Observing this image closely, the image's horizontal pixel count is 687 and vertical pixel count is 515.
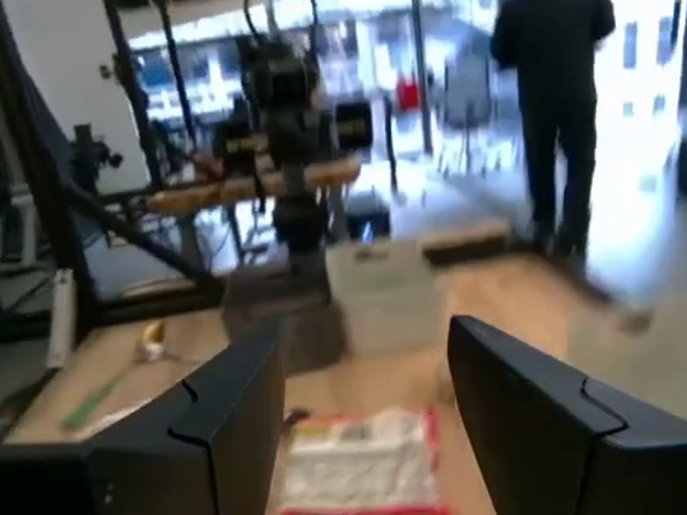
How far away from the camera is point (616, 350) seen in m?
0.512

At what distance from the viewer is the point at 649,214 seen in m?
3.309

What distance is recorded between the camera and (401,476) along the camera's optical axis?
0.379 m

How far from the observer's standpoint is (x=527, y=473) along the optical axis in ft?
0.265

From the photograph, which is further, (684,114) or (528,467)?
(684,114)

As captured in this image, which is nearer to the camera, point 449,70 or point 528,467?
point 528,467

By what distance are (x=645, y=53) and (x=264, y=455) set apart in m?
4.588

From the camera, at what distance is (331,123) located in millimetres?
593

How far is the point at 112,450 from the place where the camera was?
0.122ft

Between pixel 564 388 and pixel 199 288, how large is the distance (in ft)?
2.626

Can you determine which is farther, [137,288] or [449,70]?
[449,70]

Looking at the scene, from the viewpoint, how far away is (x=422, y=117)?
418.5cm

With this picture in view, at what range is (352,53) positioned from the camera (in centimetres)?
398.1

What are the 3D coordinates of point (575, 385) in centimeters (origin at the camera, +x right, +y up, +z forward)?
(3.5, -1.9, 7.5)

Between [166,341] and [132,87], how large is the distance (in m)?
1.815

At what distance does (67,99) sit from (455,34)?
119.46 inches

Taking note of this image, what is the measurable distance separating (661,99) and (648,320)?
404.9cm

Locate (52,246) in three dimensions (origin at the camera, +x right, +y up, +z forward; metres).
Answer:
(-0.444, 0.017, 0.738)

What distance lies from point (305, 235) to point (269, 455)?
0.669 metres

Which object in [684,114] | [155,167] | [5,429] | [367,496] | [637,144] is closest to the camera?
[367,496]

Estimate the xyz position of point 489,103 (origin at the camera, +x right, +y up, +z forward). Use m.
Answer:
(1.213, 1.285, 4.151)

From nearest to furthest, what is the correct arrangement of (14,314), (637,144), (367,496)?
(367,496) < (14,314) < (637,144)

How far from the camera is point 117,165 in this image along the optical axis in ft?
7.017
